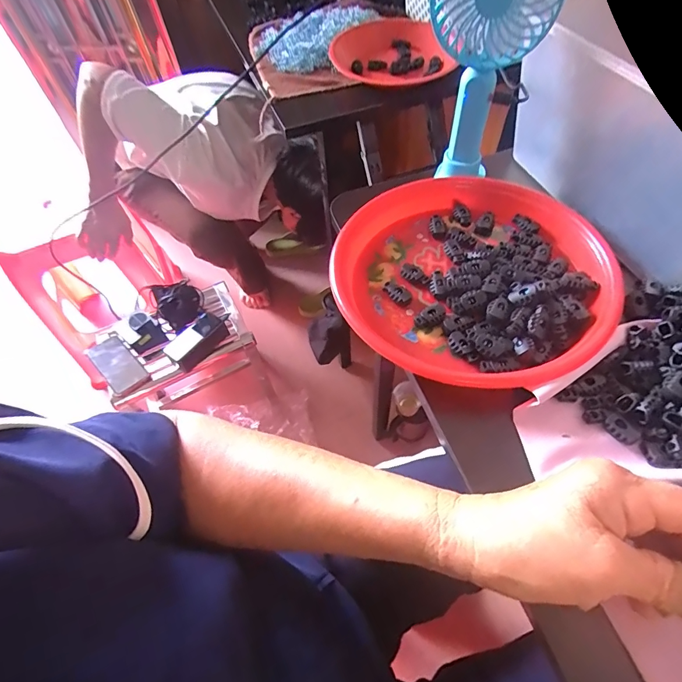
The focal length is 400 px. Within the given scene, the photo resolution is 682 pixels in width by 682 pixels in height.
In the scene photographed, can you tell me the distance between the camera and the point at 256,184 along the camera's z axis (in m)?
0.796

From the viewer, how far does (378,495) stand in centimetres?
24.7

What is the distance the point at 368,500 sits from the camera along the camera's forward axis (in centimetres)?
24.5

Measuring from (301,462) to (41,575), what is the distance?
0.147 m

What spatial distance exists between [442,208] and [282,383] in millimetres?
802

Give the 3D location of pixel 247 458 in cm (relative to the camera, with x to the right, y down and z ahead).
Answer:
(-6.5, 8.3, 28.4)

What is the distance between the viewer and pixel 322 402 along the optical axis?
1148 millimetres

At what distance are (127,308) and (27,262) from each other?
0.246 metres

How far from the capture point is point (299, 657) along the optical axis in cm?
24.0

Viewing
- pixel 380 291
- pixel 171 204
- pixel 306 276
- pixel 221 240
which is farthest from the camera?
pixel 306 276

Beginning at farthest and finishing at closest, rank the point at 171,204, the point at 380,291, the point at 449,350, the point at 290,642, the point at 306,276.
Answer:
1. the point at 306,276
2. the point at 171,204
3. the point at 380,291
4. the point at 449,350
5. the point at 290,642

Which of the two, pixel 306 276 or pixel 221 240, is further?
pixel 306 276

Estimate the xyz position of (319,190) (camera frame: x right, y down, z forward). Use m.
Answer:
(-0.042, -0.297, 0.797)

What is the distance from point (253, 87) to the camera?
2.622 ft

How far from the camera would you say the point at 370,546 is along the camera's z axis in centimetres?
24.7

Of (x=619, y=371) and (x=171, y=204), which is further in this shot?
(x=171, y=204)

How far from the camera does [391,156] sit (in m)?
0.806

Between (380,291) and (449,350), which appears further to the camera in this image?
(380,291)

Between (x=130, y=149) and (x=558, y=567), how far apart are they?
3.473 feet

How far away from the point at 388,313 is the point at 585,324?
156 mm

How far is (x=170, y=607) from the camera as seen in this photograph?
18.7cm

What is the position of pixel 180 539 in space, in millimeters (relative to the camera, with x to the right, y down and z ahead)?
(-103, 127, 260)

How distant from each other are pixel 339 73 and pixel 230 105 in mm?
286
